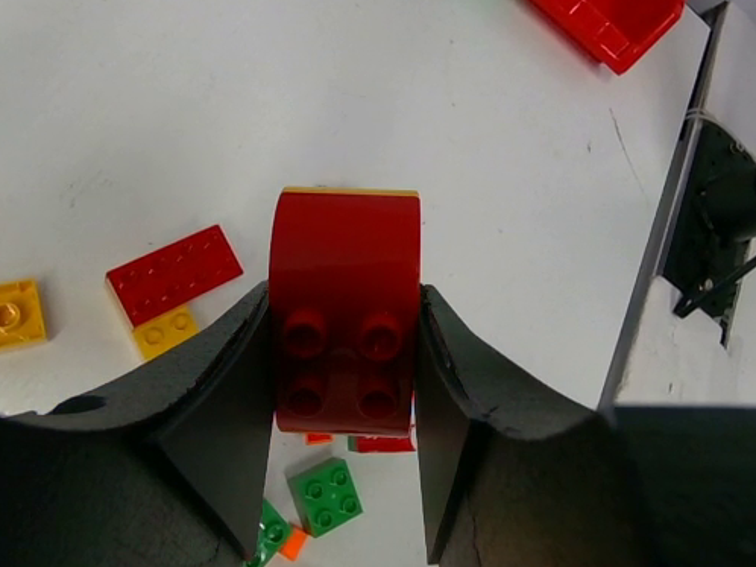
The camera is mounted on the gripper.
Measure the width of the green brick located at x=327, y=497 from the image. About 3.4 cm
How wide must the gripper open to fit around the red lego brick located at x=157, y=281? About 3.1 cm
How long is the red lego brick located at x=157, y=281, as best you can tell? About 6.3 cm
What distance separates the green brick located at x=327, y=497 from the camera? About 33.2 cm
